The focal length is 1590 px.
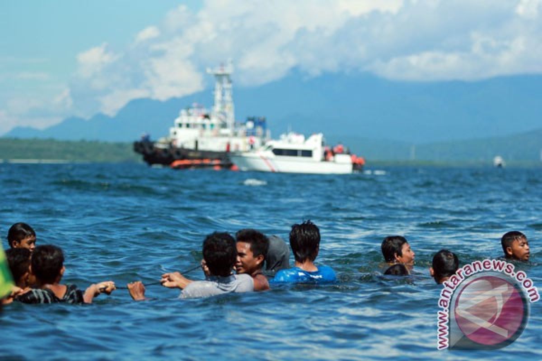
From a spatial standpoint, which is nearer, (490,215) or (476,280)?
(476,280)

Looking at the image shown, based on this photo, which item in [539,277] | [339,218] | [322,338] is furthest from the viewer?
[339,218]

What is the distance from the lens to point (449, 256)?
57.4ft

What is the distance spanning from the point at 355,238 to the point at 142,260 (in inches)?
354

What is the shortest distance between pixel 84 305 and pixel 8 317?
1.57 m

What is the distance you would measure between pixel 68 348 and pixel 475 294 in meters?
5.53

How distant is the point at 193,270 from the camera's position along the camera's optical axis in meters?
23.1

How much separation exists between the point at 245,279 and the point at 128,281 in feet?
17.1

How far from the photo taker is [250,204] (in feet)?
177

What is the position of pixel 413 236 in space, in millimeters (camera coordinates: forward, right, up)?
(34031, 3048, -1193)

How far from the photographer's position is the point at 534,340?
13.8 meters

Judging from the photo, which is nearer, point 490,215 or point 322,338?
point 322,338

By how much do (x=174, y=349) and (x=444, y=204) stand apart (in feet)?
153

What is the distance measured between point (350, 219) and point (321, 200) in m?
19.2

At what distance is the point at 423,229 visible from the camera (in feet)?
122

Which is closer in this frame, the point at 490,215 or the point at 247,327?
the point at 247,327

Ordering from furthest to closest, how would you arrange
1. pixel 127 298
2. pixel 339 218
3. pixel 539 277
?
pixel 339 218, pixel 539 277, pixel 127 298

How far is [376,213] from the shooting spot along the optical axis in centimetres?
4737

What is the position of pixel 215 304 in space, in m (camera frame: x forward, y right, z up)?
(15.78, -0.55, -1.23)

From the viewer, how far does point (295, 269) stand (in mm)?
17625

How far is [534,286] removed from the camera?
762 inches

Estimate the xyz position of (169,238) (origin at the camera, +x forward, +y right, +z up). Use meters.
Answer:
(31.00, -1.98, -1.14)

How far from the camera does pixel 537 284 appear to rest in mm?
19875
